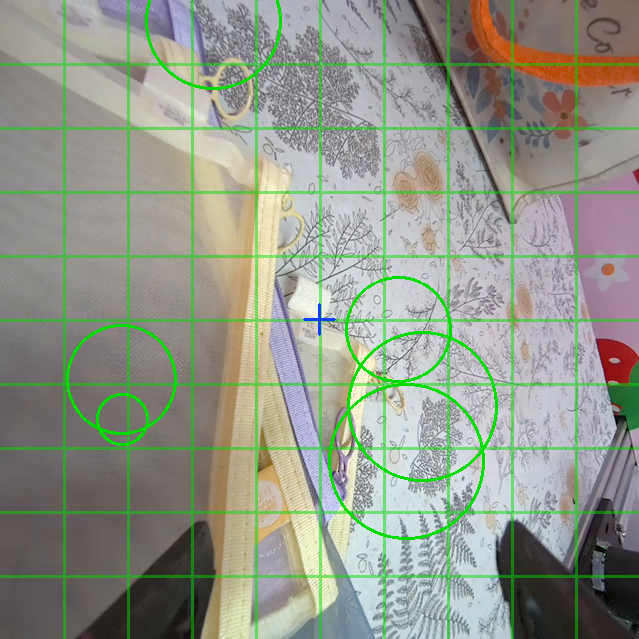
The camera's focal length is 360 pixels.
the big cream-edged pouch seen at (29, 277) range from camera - 115 mm
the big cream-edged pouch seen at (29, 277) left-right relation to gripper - left
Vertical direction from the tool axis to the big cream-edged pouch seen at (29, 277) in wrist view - up
